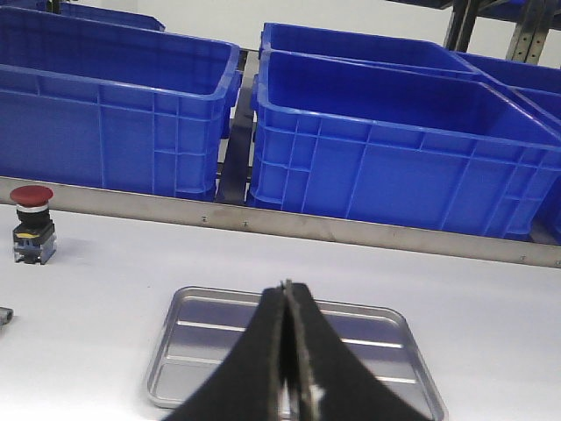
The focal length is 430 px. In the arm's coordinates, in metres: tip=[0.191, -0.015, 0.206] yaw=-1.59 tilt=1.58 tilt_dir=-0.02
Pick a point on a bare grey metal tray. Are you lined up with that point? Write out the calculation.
Bare grey metal tray: at (386, 329)
Going straight down, the gripper lands: below the image
Offset right in the image ≈ 0.126 m
Offset up in the image ≈ 0.269 m
Image right, in the arm's axes = (cos(yaw), sin(yaw)) = (cos(-1.59), sin(-1.59)) = (-0.019, -1.000)
Image up, in the arm's axes = (-sin(yaw), cos(yaw)) = (1.000, -0.019)
Move = offset right * image right + offset up * image up = 0.126 * (-0.019, -1.000) + 0.269 * (1.000, -0.019) = (0.267, -0.131) m
Goal = tip + move = (0.191, -0.015) + (0.267, -0.131) = (0.458, -0.146) m
Distance to move = sqrt(0.267^2 + (-0.131)^2) = 0.297 m
Lined up (within 0.02 m)? 0.297 >= 0.02, so no
